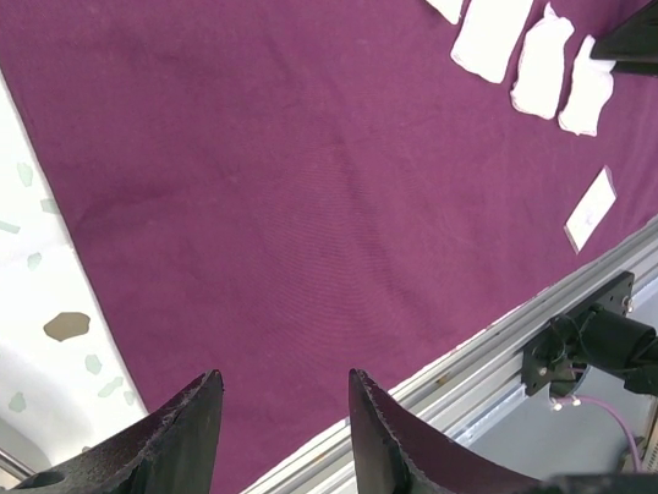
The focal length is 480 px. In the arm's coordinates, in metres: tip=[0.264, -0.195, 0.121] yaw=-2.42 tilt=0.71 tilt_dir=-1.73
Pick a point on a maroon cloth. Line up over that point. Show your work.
Maroon cloth: pixel (300, 199)
Where the gripper would land: (168, 268)
Offset right in the image ≈ 0.076 m
Offset up in the image ≈ 0.024 m
Image right, in the arm's axes = (cos(yaw), sin(yaw)) = (cos(-2.42), sin(-2.42)) = (-0.751, -0.661)
Image up, in the arm's axes = (-sin(yaw), cos(yaw)) = (0.661, -0.751)
Move = offset right * image right + offset up * image up = 0.076 * (-0.751, -0.661) + 0.024 * (0.661, -0.751) = (-0.041, -0.068) m
Target = tip + move = (0.264, -0.195) + (-0.041, -0.068) = (0.223, -0.263) m
Distance to move = sqrt((-0.041)^2 + (-0.068)^2) = 0.079 m
Lined up to begin with (within 0.02 m)? 0.079 >= 0.02, so no
